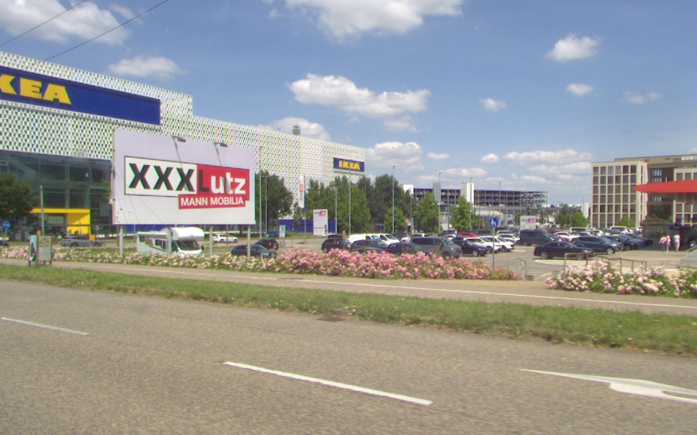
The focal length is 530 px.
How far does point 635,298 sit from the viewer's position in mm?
10697

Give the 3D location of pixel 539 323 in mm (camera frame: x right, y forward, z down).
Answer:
(2911, 7703, 1559)

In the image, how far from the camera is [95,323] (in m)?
9.28

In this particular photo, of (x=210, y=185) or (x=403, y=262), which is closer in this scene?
(x=403, y=262)

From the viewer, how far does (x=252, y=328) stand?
343 inches

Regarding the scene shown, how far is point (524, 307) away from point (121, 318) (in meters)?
7.12

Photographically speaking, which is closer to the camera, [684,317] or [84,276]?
[684,317]

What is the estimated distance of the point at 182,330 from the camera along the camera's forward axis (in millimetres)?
8497

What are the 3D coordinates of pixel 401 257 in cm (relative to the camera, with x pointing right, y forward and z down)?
(201, 1968, 145)

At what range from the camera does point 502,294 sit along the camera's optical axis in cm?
1144

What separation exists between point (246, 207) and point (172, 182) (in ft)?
15.5

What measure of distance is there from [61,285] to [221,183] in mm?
14251

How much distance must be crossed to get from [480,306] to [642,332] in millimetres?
2851

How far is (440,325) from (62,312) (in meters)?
7.22

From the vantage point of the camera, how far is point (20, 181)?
279 feet

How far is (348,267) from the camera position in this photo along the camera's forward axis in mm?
16784

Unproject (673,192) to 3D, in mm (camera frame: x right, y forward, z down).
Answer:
(30599, 46680, -2286)

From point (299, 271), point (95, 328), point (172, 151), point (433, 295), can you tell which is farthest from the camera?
point (172, 151)

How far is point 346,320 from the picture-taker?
366 inches

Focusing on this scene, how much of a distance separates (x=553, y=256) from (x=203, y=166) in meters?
28.5

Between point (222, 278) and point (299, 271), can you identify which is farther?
point (299, 271)

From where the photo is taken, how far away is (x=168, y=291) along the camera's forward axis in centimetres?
1319

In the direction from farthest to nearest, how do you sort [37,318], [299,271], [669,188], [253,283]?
[669,188]
[299,271]
[253,283]
[37,318]
